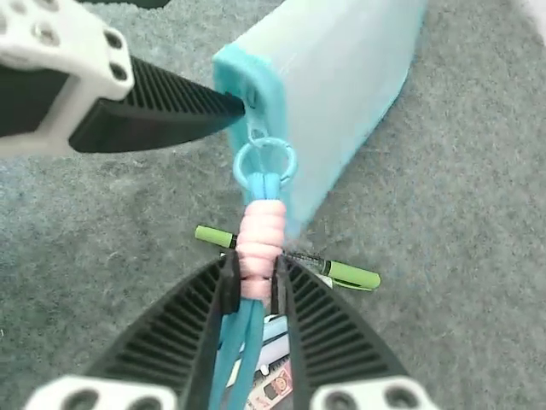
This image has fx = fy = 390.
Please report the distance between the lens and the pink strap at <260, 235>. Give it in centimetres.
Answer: 14 centimetres
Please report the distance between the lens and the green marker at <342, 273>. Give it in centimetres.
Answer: 29 centimetres
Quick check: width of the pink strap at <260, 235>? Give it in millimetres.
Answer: 16 millimetres
